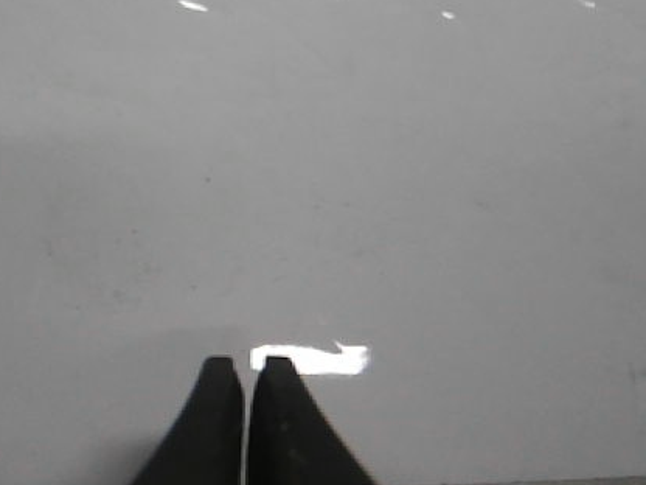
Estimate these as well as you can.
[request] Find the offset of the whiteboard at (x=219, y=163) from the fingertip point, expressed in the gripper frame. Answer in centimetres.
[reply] 0.5 left, 2.3 up, 5.2 forward
